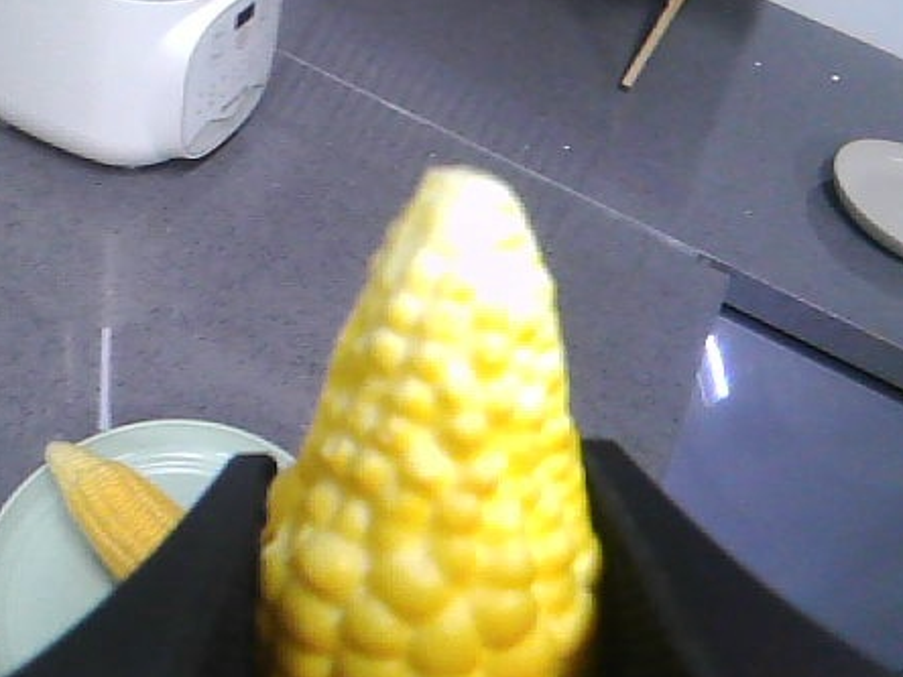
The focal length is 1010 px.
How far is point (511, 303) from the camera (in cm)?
9.7
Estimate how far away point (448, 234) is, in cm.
9.8
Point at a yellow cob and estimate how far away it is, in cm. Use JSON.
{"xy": [432, 558], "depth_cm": 9.2}
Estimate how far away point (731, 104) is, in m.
1.13
